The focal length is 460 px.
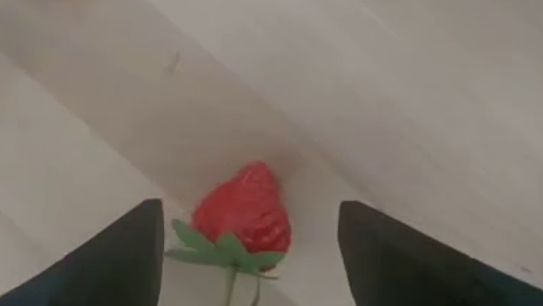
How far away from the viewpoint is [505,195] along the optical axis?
0.162 meters

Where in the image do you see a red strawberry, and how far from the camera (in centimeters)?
(244,215), 13.7 centimeters

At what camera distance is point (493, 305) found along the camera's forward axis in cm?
6.5

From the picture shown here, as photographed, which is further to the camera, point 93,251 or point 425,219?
point 425,219

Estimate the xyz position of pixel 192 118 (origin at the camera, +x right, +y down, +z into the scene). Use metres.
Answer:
(-0.027, -0.012, 0.154)

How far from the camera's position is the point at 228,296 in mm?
162

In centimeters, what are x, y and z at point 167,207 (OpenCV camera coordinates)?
(-3.7, 1.9, 15.8)

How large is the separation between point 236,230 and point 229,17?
0.070m

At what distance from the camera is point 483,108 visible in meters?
0.157

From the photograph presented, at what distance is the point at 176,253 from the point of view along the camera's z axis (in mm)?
153

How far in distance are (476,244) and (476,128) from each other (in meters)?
0.040

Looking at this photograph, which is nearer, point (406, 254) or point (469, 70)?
point (406, 254)

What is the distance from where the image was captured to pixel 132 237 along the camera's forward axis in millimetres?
76

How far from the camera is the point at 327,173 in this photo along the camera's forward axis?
159 millimetres

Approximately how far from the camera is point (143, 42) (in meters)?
0.150

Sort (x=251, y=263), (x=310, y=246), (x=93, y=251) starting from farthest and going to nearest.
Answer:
1. (x=310, y=246)
2. (x=251, y=263)
3. (x=93, y=251)

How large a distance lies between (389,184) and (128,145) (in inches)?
3.56

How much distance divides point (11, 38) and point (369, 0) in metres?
0.122
